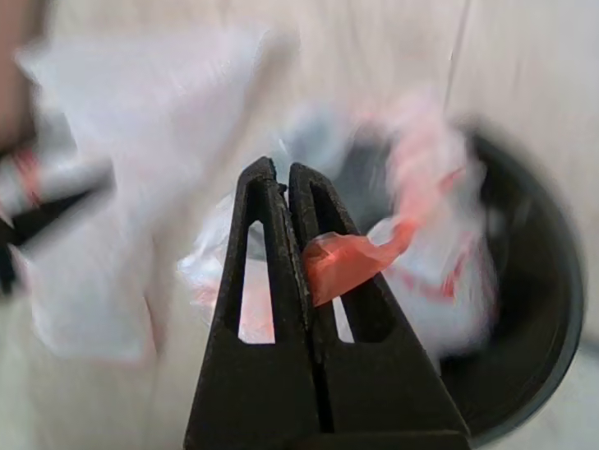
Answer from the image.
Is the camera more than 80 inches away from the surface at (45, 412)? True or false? false
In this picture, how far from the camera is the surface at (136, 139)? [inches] 23.9 inches
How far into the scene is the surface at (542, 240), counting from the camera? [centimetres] 36.5 centimetres
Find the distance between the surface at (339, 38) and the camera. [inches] 26.2 inches
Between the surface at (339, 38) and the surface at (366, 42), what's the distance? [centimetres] 3.5 centimetres
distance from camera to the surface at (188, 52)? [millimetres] 617 millimetres
